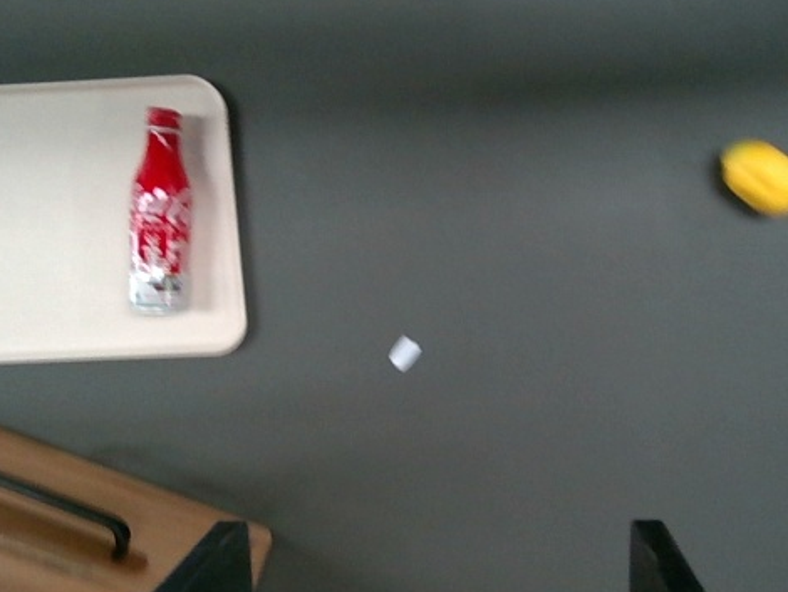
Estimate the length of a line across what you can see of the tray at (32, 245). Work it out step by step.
Physical size: about 27.2 cm
Opposite edges: (79, 83), (89, 359)
Size in the image = sqrt((89 - 79)^2 + (359 - 83)^2) = 276 px
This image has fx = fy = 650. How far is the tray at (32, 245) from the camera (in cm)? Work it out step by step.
Depth = focal length * physical size / size in the image = 650 * 27.2 / 276 = 64.1 cm
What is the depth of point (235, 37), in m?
0.62
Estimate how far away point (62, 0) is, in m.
0.61
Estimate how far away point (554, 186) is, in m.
0.63
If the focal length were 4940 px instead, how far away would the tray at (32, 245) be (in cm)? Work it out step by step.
Depth = focal length * physical size / size in the image = 4940 * 27.2 / 276 = 486.8 cm
